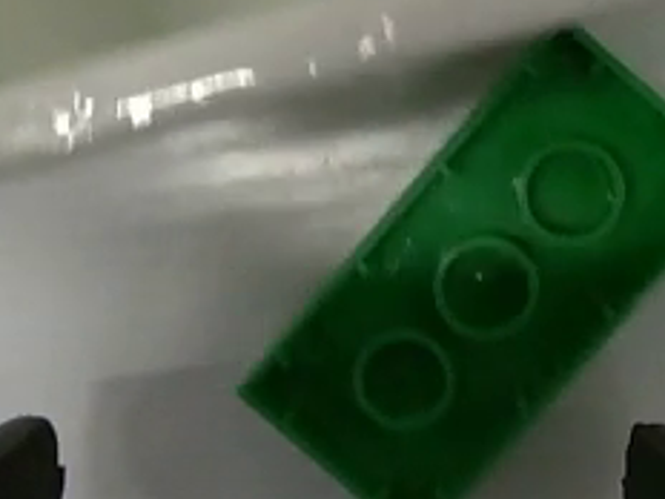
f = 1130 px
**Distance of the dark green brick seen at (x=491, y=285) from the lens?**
Somewhere near 14.0 centimeters.

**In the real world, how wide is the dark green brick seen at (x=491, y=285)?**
About 3.1 centimeters.

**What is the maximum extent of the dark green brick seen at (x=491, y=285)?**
I'd say 6.2 centimeters.

